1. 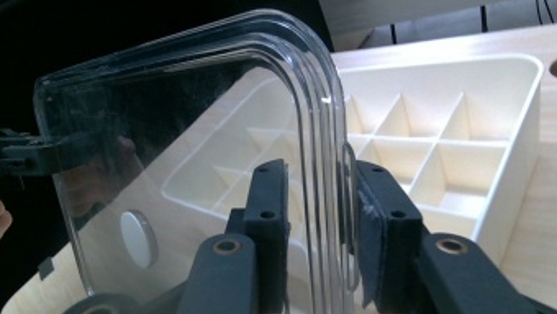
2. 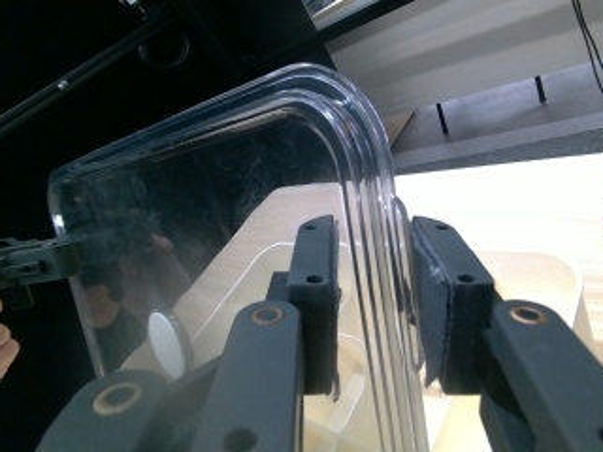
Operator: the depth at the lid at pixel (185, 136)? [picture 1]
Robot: It's about 19.9 cm away.
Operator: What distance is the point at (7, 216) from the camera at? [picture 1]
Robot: Looks like 34.5 cm.
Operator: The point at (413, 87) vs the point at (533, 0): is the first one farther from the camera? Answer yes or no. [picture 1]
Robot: No.
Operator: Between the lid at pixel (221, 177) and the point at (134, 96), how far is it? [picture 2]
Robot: Roughly 132.6 cm in a straight line.
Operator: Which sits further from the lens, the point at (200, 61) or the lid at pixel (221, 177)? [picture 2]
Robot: Looks like the point at (200, 61).
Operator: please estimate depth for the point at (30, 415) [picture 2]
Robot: Depth: 114.3 cm.
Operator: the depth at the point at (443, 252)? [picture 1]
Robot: About 6.8 cm.
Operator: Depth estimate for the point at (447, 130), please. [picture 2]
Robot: About 178.2 cm from the camera.
